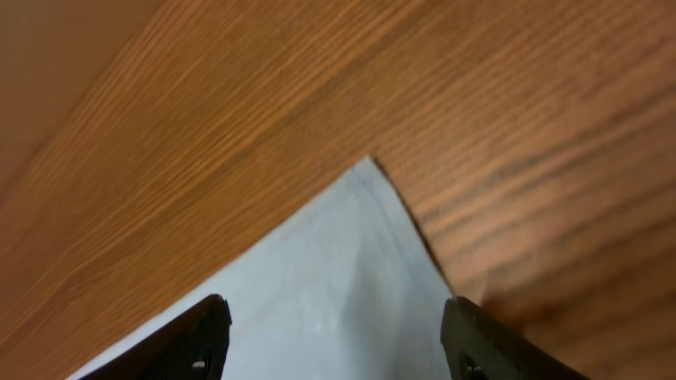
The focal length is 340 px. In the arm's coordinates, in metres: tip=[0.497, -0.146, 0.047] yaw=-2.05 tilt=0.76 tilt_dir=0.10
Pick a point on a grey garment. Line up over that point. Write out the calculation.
Grey garment: at (334, 290)
Going straight down, the gripper lands at: (395, 294)
Error right in the image ~ -0.029 m
Error up in the image ~ 0.000 m
Image right, in the arm's axes = (cos(yaw), sin(yaw)) = (cos(-2.05), sin(-2.05)) = (-0.461, -0.887)
Image up, in the arm's axes = (-sin(yaw), cos(yaw)) = (0.887, -0.461)
Move = error right * image right + error up * image up = -0.029 * (-0.461, -0.887) + 0.000 * (0.887, -0.461) = (0.013, 0.026) m
Target = tip + move = (0.497, -0.146) + (0.013, 0.026) = (0.510, -0.120) m
Length of the move = sqrt(0.013**2 + 0.026**2) = 0.029 m
Lined up before the move (within 0.02 m)? 0.029 >= 0.02, so no
